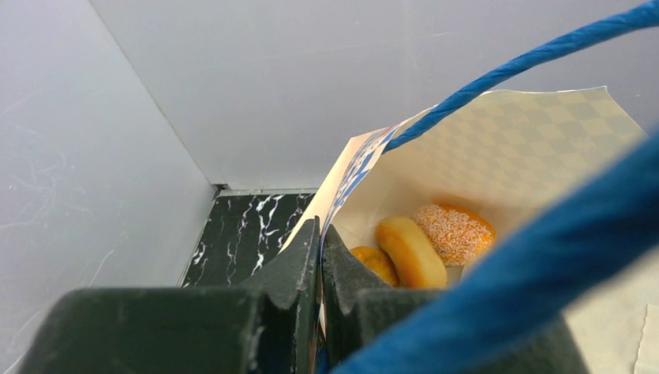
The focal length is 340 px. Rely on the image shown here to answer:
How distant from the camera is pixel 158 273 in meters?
0.52

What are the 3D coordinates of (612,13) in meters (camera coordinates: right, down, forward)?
(0.303, -0.185, 0.367)

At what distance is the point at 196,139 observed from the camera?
570 mm

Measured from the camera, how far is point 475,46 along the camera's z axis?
410 millimetres

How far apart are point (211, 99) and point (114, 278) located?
0.922 ft

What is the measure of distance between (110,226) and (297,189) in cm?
28.9

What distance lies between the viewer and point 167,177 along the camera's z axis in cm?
54.5

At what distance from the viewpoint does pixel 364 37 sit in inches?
16.36

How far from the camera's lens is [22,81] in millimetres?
338

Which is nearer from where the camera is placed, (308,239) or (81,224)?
(308,239)

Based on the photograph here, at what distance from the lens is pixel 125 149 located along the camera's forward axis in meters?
0.46

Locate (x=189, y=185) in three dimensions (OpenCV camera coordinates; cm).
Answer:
(-24.7, -0.3, 59.9)

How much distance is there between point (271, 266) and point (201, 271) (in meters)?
0.48

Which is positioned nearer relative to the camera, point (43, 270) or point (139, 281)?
point (43, 270)

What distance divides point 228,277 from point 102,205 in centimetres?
19.7

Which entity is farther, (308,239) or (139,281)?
(139,281)

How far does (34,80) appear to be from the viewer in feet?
1.14

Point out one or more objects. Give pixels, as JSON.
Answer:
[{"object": "blue cord handle", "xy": [509, 71]}, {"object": "ring donut", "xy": [410, 251]}, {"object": "sugared bun", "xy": [455, 232]}]
